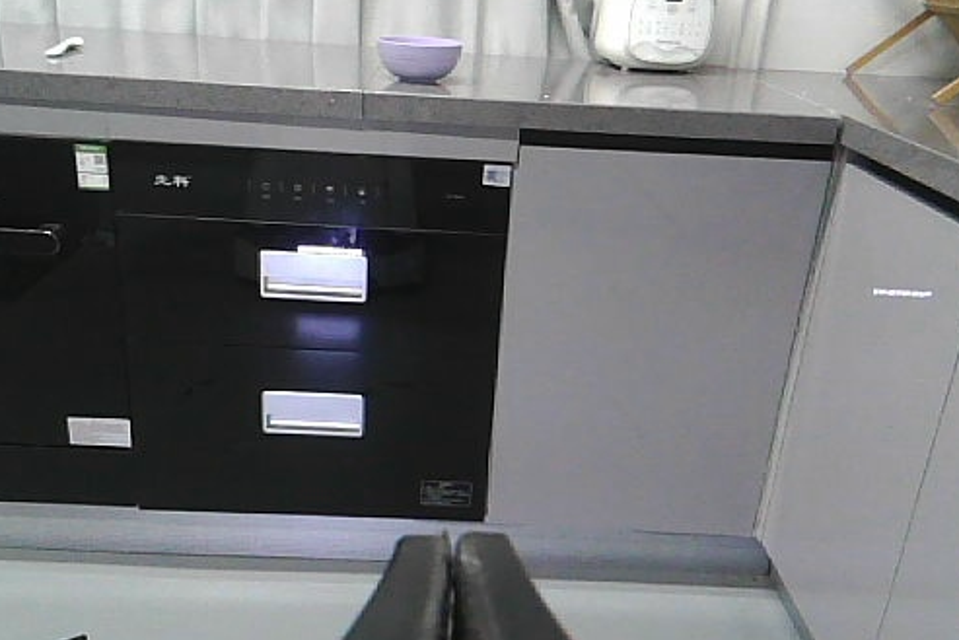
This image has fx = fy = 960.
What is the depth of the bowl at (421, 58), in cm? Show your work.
Physical span ~ 11.6 cm
Edge pixels: (380, 58), (458, 58)
Apparent span = 458 - 380 = 78 px
Depth = focal length * physical span / apparent span = 960 * 11.6 / 78 = 142.8 cm
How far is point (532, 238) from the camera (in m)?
1.446
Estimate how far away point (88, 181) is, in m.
1.407
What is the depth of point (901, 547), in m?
1.152
